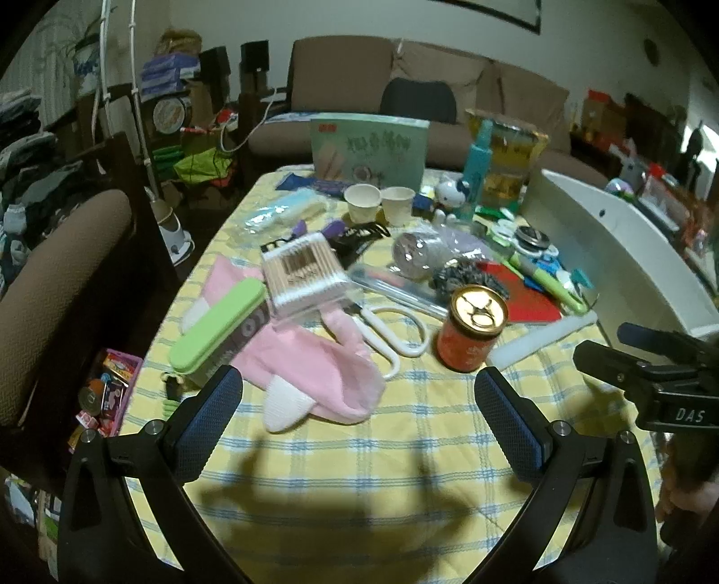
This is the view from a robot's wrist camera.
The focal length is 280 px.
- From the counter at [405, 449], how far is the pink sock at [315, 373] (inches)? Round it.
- Estimated: 3 inches.
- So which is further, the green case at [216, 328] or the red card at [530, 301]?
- The more distant is the red card.
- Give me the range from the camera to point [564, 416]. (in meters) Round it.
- I'd say 0.18 meters.
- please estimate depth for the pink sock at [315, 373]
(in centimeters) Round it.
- Somewhere near 19 centimeters.
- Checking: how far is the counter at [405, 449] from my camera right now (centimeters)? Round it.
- Close to 17 centimeters.
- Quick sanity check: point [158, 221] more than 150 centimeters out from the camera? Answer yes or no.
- no
